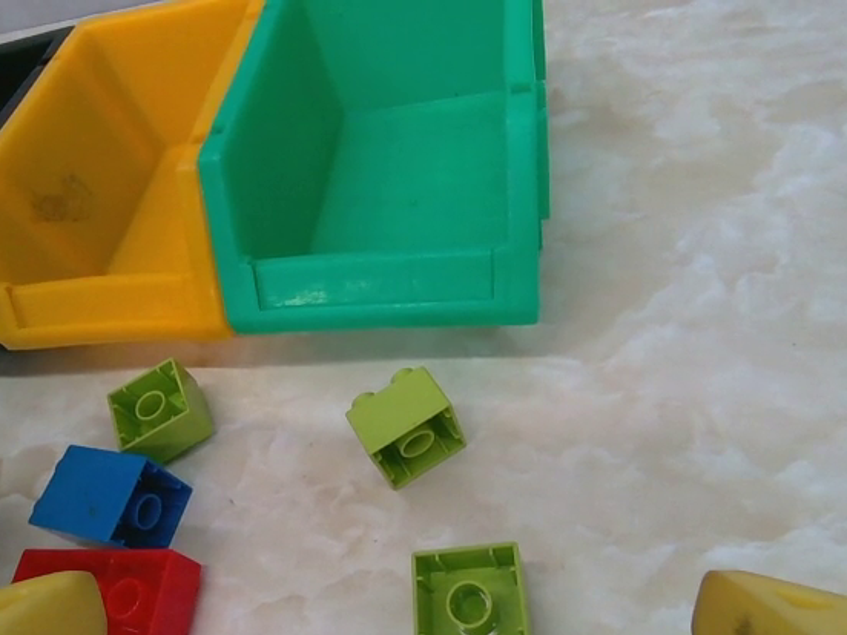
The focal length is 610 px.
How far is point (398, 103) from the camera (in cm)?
33.0
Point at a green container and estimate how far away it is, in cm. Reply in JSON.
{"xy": [379, 167], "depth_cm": 31.2}
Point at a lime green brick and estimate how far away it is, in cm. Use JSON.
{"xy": [470, 606], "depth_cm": 17.9}
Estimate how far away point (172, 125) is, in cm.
35.3
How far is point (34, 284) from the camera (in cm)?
26.5
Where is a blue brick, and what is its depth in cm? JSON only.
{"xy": [109, 497], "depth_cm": 21.3}
